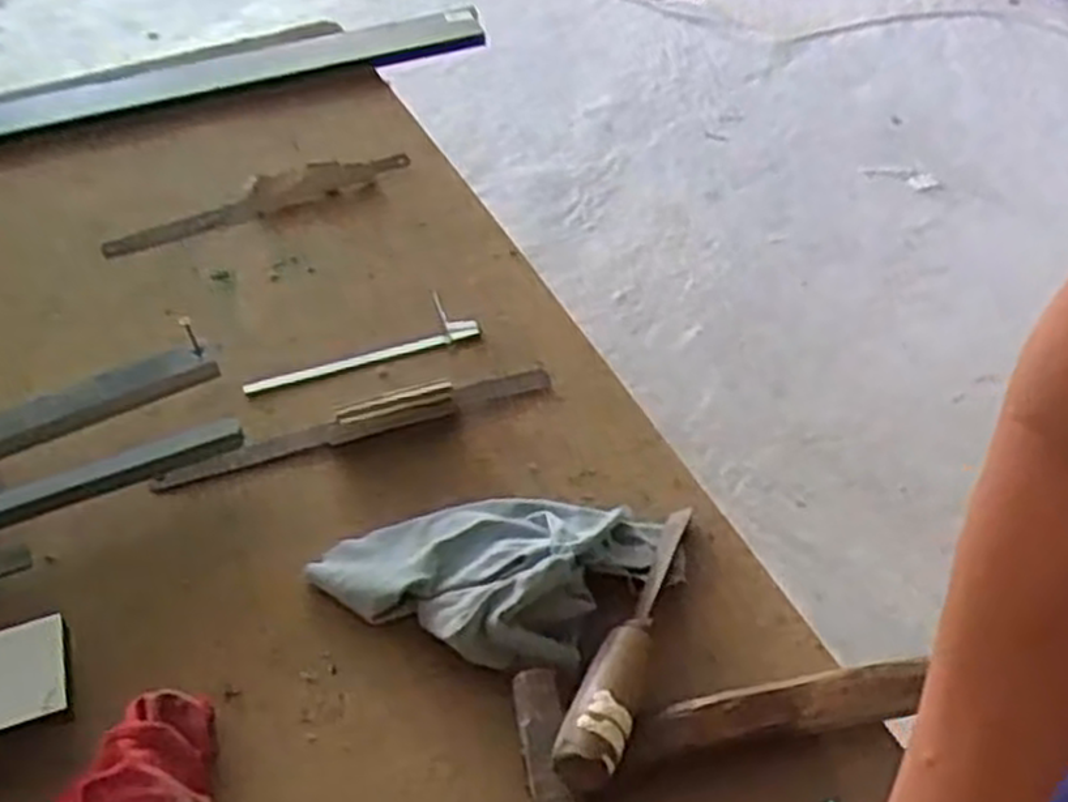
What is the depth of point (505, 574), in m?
0.650
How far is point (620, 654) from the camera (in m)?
0.622
